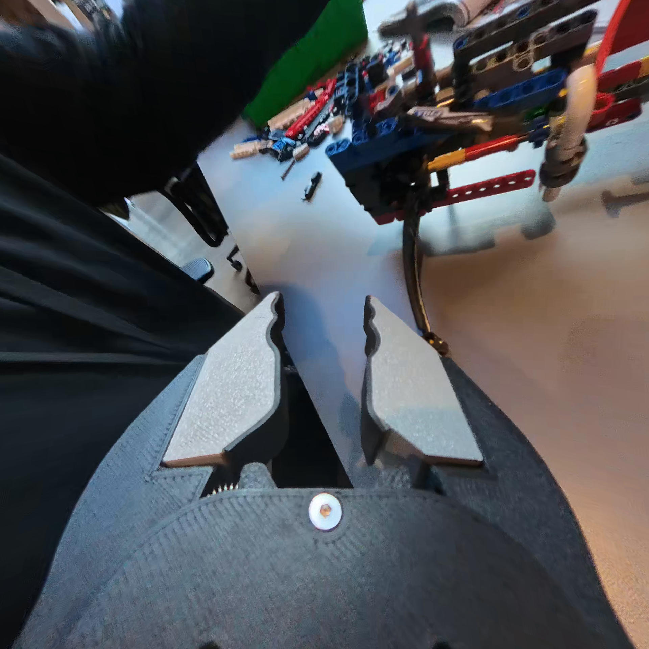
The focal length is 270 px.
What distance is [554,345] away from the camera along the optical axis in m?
0.136

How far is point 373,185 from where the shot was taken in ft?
0.552

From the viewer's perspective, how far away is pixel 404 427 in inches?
2.74

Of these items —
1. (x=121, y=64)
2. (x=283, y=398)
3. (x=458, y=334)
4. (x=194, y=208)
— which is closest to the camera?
(x=283, y=398)

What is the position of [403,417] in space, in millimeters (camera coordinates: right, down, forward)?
(21, 25, 72)

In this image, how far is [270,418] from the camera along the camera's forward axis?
71 mm

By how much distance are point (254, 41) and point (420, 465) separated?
0.290m

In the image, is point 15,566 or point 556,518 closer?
point 556,518

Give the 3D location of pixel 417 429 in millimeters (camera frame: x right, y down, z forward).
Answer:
(24, 27, 69)

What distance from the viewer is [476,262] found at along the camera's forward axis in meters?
0.179

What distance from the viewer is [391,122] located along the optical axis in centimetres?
13.3

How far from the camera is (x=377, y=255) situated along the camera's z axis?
227 millimetres

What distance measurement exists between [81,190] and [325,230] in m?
0.231

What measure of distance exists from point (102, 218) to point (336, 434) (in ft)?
0.859

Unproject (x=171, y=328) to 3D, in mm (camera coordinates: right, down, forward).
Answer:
(-126, 3, 224)

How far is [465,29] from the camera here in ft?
1.108

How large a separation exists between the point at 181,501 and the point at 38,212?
249 millimetres

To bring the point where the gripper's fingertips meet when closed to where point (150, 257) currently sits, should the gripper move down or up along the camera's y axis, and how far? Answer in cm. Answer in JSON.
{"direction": "up", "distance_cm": 4.8}

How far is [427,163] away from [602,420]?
5.82 inches

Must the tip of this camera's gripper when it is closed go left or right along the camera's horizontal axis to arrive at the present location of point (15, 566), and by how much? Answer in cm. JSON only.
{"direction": "left", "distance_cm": 11.6}

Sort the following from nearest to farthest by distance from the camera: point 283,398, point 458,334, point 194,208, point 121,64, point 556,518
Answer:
point 556,518 → point 283,398 → point 458,334 → point 121,64 → point 194,208

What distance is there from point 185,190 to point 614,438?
4.311ft

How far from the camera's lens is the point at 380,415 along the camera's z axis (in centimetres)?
7.2

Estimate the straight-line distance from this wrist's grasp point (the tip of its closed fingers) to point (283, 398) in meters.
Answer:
0.082

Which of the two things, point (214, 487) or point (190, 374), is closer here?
point (214, 487)

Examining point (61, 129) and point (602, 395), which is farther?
point (61, 129)

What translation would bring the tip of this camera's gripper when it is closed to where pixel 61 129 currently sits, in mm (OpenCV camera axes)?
(-214, -144, 68)
